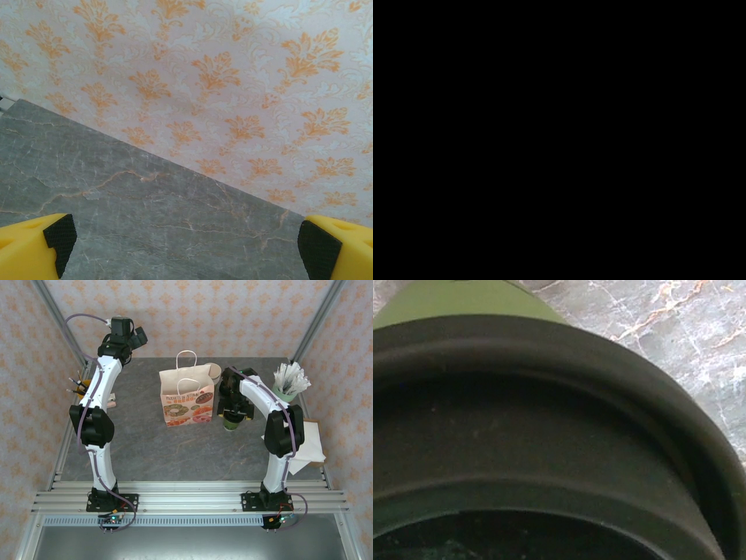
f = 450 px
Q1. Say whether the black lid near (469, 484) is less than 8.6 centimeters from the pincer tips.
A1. yes

